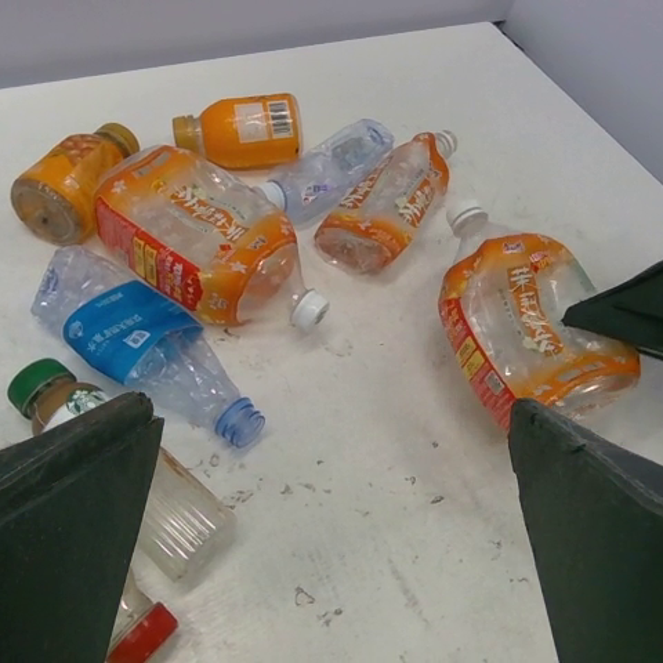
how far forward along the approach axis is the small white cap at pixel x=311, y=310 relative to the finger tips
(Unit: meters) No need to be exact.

about 0.22 m

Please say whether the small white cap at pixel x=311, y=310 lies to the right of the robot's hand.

no

